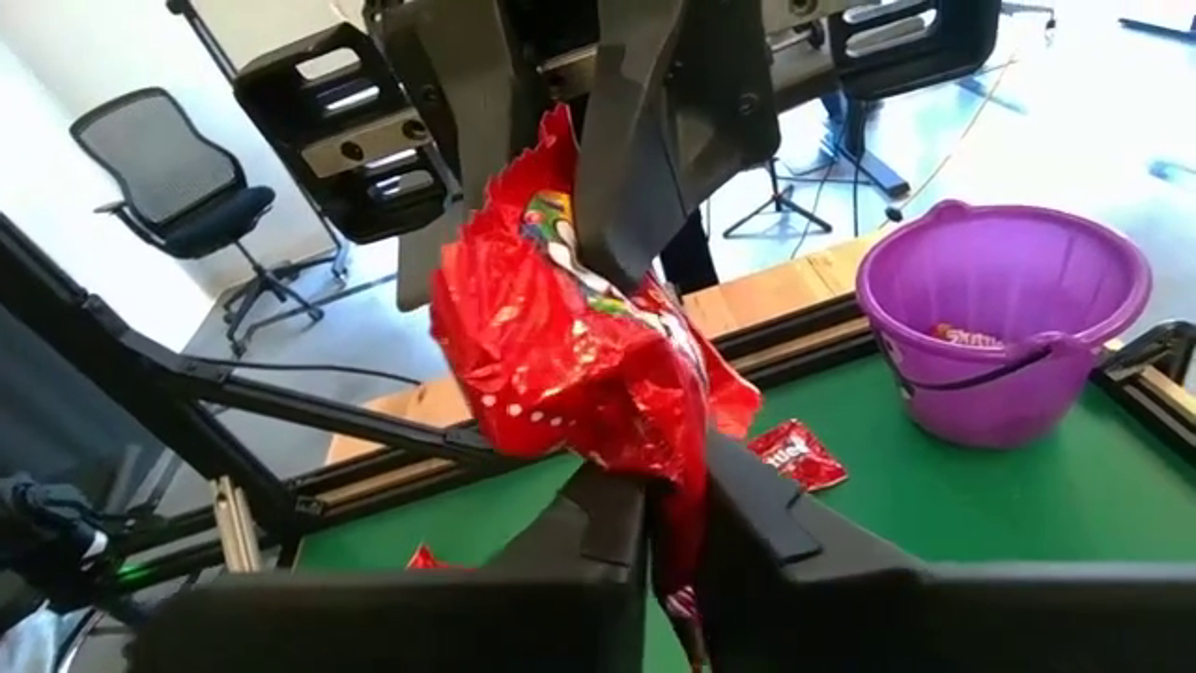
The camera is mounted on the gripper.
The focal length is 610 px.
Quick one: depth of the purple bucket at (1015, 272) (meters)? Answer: about 0.467 meters
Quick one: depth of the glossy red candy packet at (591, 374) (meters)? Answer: about 0.077 meters
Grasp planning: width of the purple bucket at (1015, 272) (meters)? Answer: about 0.160 meters
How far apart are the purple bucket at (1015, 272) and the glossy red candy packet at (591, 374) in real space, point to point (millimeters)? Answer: about 507 millimeters
